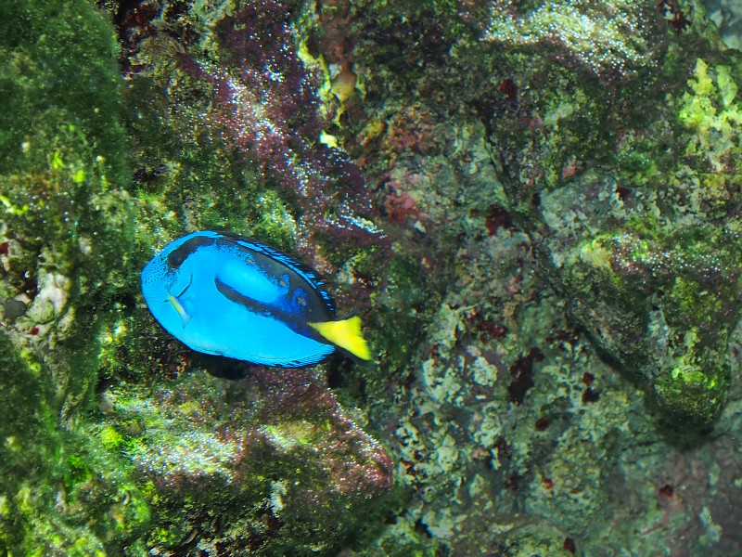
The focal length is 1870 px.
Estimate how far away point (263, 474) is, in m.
1.409
